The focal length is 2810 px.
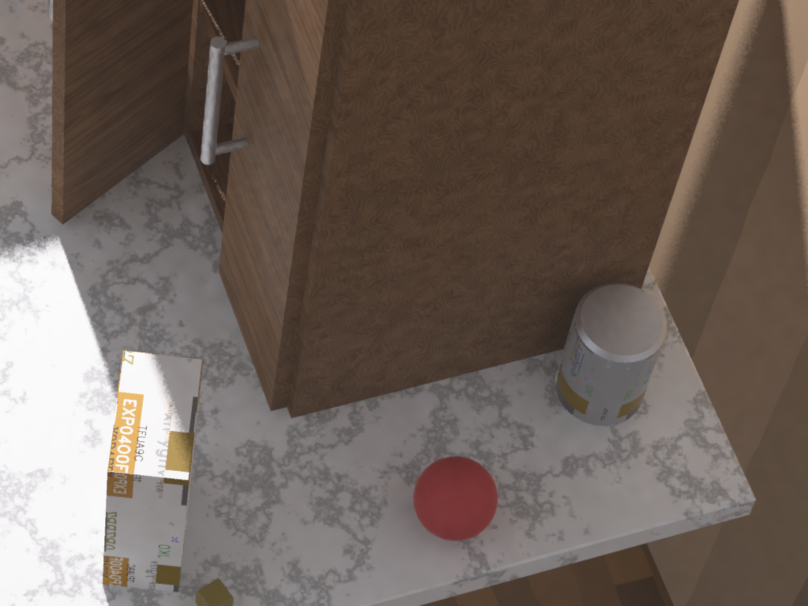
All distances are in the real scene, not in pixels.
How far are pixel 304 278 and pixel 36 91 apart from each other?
42.2cm

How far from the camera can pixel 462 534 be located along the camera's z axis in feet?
7.20

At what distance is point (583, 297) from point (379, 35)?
0.45m

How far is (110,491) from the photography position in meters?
2.05

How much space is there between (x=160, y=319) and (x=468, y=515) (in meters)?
0.32

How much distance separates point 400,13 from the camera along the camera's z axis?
1.84 m

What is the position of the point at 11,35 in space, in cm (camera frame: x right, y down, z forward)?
(-34.1, -23.3, 244.5)

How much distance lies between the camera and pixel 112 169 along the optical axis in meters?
2.34

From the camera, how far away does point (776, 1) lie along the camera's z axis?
8.223ft

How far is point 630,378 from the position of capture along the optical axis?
7.330 feet

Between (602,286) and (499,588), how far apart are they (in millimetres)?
946

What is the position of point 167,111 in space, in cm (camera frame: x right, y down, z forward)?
(-19.7, -16.0, 235.1)

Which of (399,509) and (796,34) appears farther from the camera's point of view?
(796,34)

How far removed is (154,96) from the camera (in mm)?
2312

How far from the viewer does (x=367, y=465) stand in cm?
225.8

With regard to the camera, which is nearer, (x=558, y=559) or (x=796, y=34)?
(x=558, y=559)

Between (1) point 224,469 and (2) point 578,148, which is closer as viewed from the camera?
(2) point 578,148
